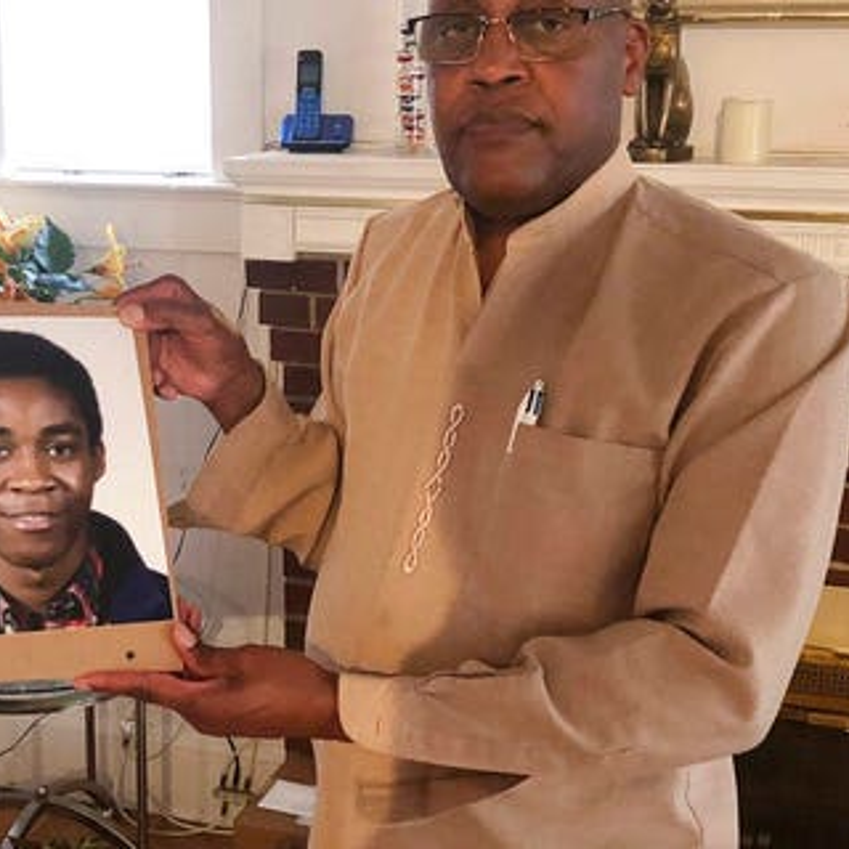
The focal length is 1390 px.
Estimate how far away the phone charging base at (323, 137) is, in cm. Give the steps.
Edge pixels: (279, 133), (354, 133)
True size ≈ 12.1 cm
Apparent size = 354 − 279 = 75 px
Depth = focal length × true size ÷ apparent size = 1390 × 12.1 ÷ 75 = 224.3 cm
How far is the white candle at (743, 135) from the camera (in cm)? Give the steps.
Edge pixels: (743, 98), (743, 164)
True size ≈ 9.7 cm
Apparent size = 164 − 98 = 66 px
Depth = focal length × true size ÷ apparent size = 1390 × 9.7 ÷ 66 = 204.3 cm
